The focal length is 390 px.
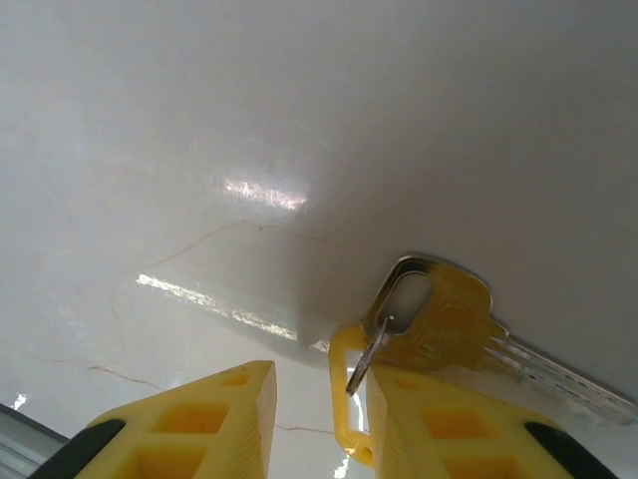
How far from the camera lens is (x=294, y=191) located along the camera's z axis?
0.077m

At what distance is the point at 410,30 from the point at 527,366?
6.5cm

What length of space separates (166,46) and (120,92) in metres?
0.016

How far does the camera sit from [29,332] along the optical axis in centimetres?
14.7

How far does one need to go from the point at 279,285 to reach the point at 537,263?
0.052m

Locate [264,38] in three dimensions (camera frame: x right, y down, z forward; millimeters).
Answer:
(-9, -34, 65)

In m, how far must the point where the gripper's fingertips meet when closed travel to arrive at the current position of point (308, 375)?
0.008

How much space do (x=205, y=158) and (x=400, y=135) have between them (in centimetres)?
4.0

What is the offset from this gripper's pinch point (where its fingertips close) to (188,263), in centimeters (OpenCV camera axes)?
(-3.3, -2.8, 0.3)

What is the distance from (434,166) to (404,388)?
1.68 inches

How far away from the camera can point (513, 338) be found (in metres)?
0.074

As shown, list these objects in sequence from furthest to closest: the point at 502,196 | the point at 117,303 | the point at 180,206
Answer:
the point at 117,303, the point at 180,206, the point at 502,196

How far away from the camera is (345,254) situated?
3.14 inches

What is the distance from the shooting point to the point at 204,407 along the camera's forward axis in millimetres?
71

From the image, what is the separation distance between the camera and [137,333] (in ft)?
0.394

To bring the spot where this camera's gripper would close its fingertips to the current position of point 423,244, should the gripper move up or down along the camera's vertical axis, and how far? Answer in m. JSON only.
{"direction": "up", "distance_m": 0.033}

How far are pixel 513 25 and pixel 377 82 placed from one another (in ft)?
0.066

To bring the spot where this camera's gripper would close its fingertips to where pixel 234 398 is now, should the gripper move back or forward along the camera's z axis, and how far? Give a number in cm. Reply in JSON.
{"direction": "back", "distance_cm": 2.2}

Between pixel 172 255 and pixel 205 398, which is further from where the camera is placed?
pixel 172 255

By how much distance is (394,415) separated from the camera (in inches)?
2.65

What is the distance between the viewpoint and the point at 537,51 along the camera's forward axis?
0.053 metres

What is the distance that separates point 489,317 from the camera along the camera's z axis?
7.4 centimetres

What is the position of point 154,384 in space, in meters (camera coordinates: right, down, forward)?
(-0.055, 0.049, 0.131)

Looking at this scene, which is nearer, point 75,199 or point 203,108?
point 203,108

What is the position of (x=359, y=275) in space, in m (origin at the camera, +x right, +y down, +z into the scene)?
(0.009, 0.007, 0.081)

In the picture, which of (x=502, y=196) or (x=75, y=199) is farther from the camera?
(x=75, y=199)

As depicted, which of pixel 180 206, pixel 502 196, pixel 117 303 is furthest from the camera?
pixel 117 303
